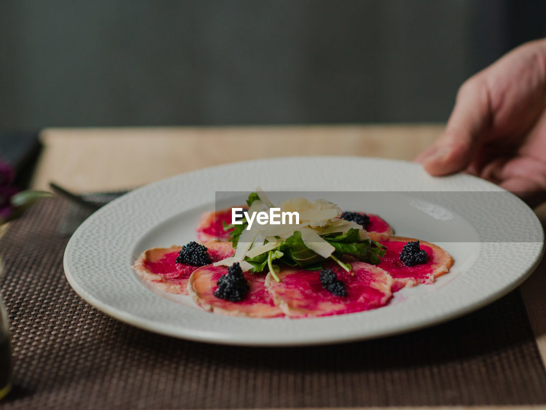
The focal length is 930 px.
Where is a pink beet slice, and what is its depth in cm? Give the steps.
Pixel: (323, 301)
Opposite edges: (272, 295), (391, 286)
Apparent size = √((391 - 272)² + (295 - 286)²) = 119 px
Real size ≈ 6.5 cm
Distance = focal length · real size / apparent size = 930 · 6.5 / 119 = 50.8 cm
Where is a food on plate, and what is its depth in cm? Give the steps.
Pixel: (293, 259)
Opposite edges: (136, 262), (452, 259)
Apparent size = √((452 - 136)² + (262 - 259)²) = 316 px
Real size ≈ 18.3 cm
Distance = focal length · real size / apparent size = 930 · 18.3 / 316 = 53.9 cm
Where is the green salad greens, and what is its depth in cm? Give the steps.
Pixel: (306, 254)
Opposite edges: (233, 244), (384, 253)
Apparent size = √((384 - 233)² + (253 - 244)²) = 151 px
Real size ≈ 8.8 cm
Distance = focal length · real size / apparent size = 930 · 8.8 / 151 = 54.2 cm
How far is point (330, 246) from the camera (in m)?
0.525
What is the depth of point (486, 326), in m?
0.502
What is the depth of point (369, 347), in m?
0.486
